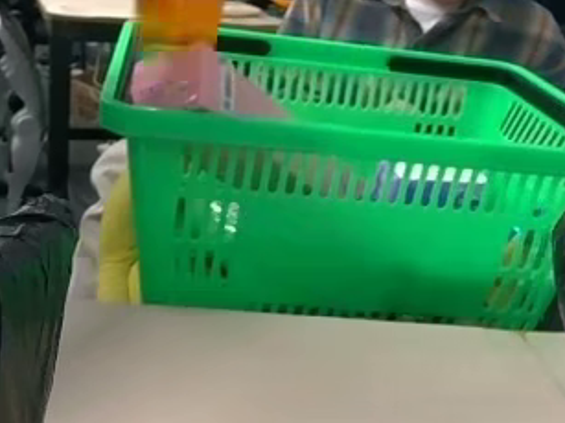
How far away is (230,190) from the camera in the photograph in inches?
20.89

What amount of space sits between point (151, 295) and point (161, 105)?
0.515 ft

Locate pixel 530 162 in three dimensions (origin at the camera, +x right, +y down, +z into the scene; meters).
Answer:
(0.175, -0.035, 0.522)

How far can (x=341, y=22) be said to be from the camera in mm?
1224

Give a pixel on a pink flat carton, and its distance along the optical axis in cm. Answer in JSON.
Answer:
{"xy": [201, 76], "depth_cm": 51.1}

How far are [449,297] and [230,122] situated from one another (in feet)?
0.729

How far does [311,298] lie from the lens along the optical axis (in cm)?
57.1

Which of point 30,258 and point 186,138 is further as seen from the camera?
point 186,138

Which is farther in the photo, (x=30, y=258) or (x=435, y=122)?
(x=435, y=122)

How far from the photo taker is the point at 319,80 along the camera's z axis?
772 millimetres

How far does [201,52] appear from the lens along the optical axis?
1.700 feet

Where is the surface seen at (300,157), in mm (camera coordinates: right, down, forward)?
(13, -39, 521)

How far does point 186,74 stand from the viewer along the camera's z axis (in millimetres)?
511

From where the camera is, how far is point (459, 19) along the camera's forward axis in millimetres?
1149

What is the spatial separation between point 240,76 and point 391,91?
288 mm

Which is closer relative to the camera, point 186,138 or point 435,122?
point 186,138

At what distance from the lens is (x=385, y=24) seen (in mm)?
1195

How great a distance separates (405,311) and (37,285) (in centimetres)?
51.3
